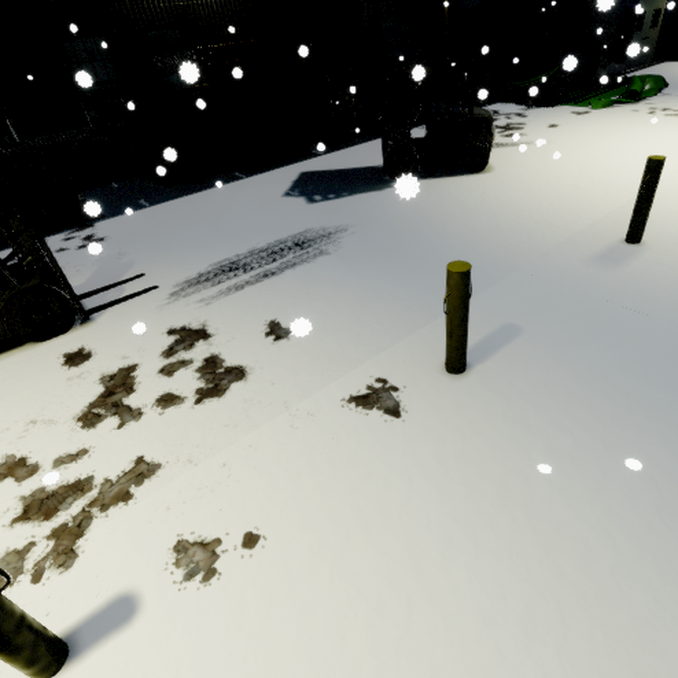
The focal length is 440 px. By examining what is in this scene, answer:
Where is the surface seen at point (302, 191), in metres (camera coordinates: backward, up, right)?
(-10.36, 3.41, -0.80)

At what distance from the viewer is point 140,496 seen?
389cm

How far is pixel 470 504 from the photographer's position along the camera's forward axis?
3157 mm

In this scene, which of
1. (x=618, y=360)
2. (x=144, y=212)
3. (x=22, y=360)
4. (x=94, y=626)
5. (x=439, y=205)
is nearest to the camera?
(x=94, y=626)

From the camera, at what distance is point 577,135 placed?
11597mm

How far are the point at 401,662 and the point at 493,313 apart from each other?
3.72 m

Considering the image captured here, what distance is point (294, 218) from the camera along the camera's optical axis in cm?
894

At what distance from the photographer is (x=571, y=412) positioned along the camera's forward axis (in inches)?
146

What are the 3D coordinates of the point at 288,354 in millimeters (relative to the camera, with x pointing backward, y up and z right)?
(-5247, -188, -573)

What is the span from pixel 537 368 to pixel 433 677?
2.85m

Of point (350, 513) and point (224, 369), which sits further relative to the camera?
point (224, 369)

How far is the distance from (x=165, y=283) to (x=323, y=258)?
254 centimetres

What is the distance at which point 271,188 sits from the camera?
10.8 meters

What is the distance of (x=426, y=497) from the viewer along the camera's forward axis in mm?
3260

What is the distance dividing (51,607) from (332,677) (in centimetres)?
198

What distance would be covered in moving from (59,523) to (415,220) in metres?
6.83

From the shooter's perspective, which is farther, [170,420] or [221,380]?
[221,380]

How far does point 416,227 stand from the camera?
787cm

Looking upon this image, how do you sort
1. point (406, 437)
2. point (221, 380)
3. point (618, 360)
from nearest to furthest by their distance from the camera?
1. point (406, 437)
2. point (618, 360)
3. point (221, 380)

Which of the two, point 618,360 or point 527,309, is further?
point 527,309

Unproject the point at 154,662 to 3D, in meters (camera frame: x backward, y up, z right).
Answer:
(-2.68, -1.93, -1.09)

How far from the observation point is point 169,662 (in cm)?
267

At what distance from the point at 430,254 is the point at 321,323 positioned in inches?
92.6
